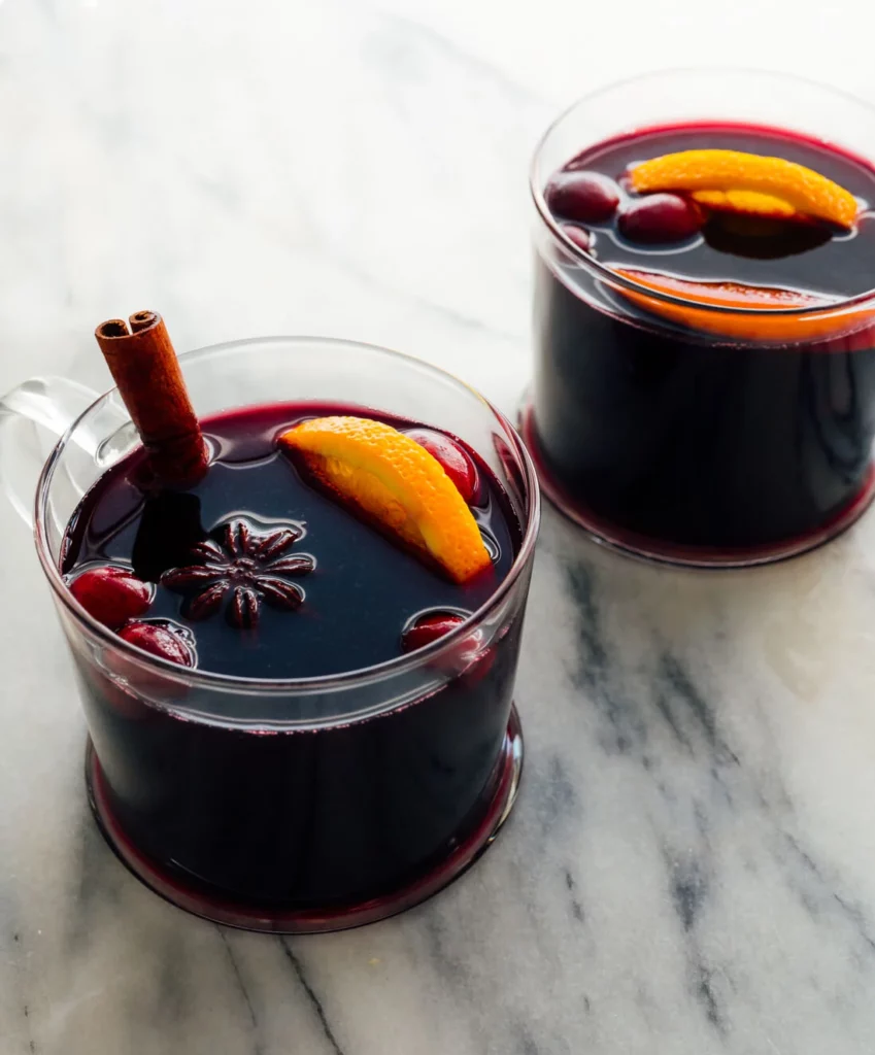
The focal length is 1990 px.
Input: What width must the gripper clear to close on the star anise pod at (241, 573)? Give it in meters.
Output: 0.026 m
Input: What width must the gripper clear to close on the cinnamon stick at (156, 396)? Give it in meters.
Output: 0.011 m
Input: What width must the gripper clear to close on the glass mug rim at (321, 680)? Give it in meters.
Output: 0.078 m
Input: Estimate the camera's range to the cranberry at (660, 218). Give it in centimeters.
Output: 41.7 cm
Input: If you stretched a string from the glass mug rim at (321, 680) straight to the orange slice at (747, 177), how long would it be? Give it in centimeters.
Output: 17.0 cm
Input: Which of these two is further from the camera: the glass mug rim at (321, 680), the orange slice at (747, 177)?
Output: the orange slice
